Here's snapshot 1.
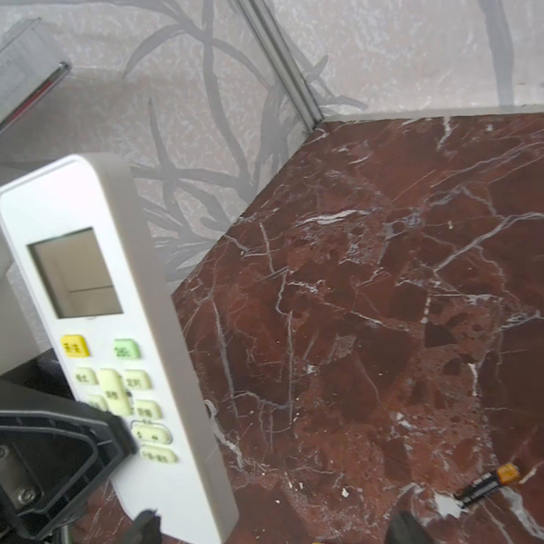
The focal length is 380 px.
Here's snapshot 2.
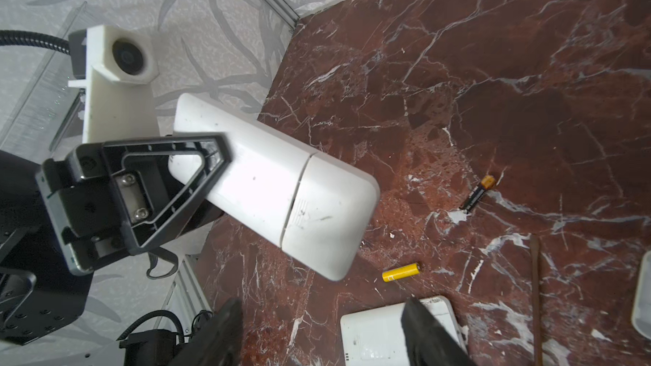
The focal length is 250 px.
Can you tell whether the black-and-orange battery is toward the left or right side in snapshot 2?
Right.
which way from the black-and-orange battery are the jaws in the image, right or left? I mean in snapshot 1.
Left.
